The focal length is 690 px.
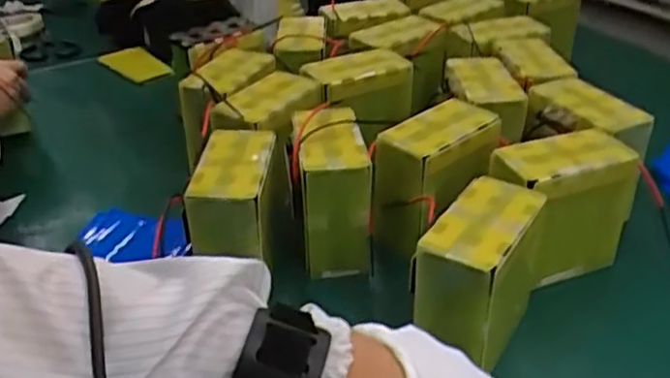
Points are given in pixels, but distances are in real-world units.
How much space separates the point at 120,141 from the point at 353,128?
408mm

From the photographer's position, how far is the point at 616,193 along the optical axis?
0.742m

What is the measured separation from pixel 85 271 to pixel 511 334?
50.1cm

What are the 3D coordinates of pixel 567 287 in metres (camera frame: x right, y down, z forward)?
(0.262, 0.111, 0.776)

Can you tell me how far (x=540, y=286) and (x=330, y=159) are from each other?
0.274m

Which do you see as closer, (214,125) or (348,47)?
(214,125)

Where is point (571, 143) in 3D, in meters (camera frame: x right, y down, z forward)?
(0.256, -0.049, 0.743)

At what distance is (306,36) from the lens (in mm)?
1049

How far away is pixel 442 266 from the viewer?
1.961ft

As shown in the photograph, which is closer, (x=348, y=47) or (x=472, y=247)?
(x=472, y=247)

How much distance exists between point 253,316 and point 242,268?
22 millimetres

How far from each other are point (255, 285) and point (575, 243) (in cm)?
52.5

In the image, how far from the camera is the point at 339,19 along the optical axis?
1.130 metres

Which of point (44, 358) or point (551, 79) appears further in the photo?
point (551, 79)

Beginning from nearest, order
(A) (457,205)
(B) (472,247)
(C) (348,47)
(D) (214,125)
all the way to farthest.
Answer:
(B) (472,247)
(A) (457,205)
(D) (214,125)
(C) (348,47)

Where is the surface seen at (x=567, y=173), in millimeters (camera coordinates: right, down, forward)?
(236, -15, 699)

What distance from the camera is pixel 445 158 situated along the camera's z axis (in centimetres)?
75.9

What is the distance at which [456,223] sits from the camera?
62.1 centimetres

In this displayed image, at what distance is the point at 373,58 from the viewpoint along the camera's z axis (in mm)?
976

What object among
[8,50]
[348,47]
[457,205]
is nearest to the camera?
[457,205]

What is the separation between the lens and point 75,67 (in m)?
1.278

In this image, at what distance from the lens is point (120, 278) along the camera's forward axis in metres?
0.318

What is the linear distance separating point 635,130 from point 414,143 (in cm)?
26.7
